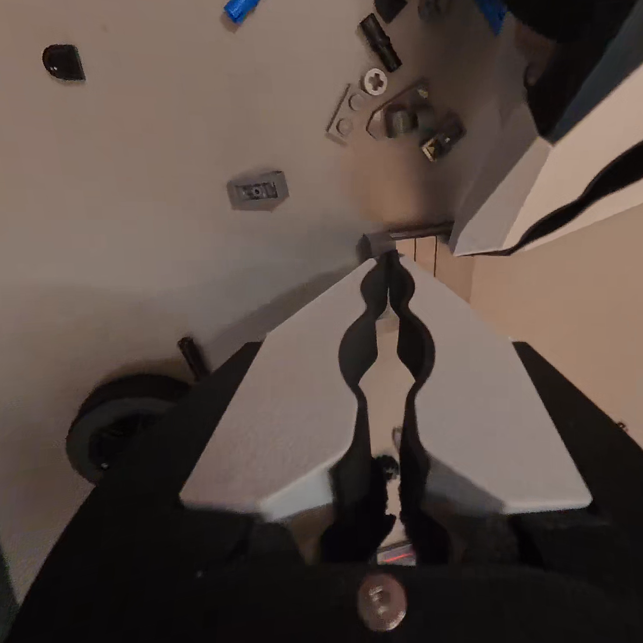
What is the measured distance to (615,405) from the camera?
227 mm

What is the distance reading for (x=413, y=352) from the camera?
0.103 metres

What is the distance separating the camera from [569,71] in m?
0.074

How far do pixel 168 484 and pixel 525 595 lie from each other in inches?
2.05

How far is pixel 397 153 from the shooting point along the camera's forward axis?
0.475ft

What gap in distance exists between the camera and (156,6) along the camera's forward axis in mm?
118

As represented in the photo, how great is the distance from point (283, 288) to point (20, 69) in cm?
9.1

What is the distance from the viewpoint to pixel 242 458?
0.074 m

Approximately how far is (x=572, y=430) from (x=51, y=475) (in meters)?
0.182

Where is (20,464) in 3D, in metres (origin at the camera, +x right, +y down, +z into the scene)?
(-0.104, 0.050, 0.175)

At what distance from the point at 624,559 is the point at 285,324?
75 mm

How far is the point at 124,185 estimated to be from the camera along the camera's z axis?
0.137m

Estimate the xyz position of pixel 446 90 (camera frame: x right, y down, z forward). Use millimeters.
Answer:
(42, -78, 137)

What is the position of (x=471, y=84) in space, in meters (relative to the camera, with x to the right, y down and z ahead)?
(0.051, -0.081, 0.138)

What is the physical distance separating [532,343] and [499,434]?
0.143 meters

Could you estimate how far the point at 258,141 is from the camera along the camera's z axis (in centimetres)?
13.7

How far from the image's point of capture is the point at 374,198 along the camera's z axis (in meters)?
0.151

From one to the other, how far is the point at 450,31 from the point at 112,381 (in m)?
0.162
